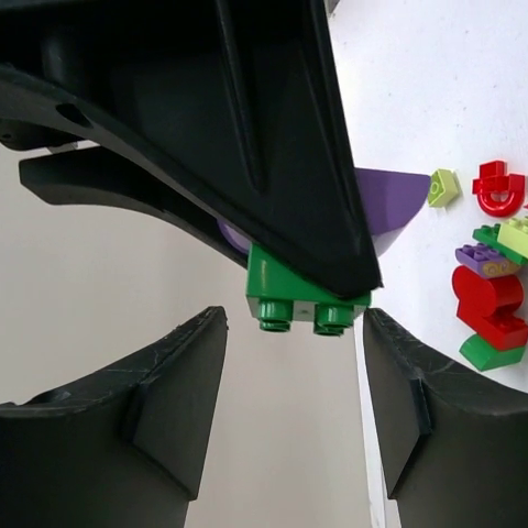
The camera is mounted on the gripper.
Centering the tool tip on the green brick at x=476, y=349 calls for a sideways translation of 16.5cm right.
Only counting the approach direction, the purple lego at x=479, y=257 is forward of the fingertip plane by 16.4cm.
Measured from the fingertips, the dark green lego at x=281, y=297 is 4.4cm away.
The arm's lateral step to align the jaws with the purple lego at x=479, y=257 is 15.7cm right.
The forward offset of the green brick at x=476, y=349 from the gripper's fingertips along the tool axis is 11.3cm.
